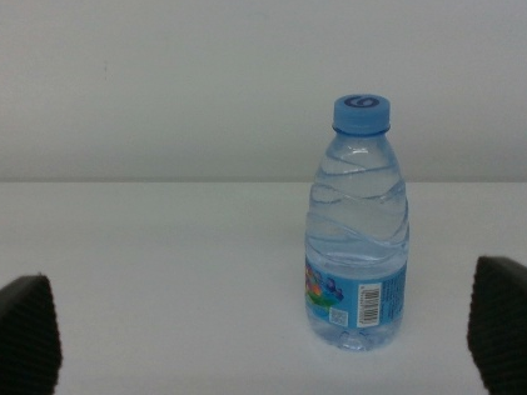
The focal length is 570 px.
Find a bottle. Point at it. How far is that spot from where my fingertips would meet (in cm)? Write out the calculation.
Where the fingertips would meet: pixel (274, 319), depth ≈ 11.9 cm
Bottle: pixel (357, 219), depth ≈ 33.6 cm
Forward = object depth − fingertip depth = 33.6 − 11.9 = 21.7 cm
Right of the fingertips ≈ 6.1 cm
Down from the fingertips ≈ -0.2 cm
Straight-line distance = √(forward² + right² + down²) = √(21.7² + 6.1² + (-0.2)²) = 22.5 cm
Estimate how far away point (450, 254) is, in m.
0.484
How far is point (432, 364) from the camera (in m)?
0.375
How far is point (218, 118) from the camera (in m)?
0.651
